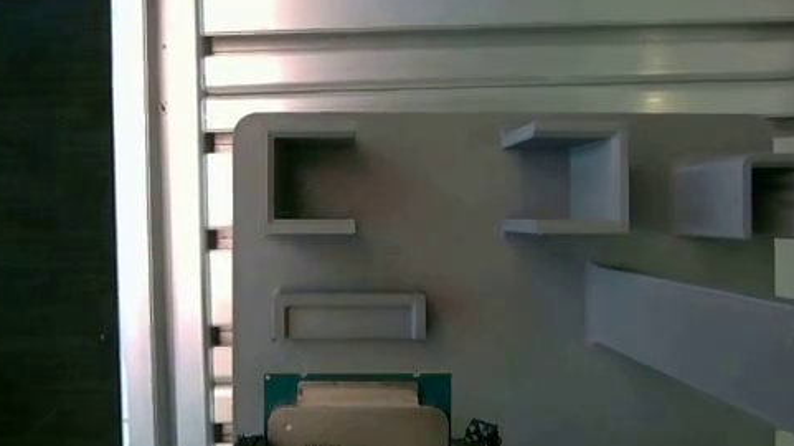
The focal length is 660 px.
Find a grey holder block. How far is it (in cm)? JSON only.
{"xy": [766, 194], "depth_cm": 24.0}
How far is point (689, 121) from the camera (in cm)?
26.1
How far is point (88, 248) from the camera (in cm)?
109.5
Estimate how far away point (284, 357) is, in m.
0.260
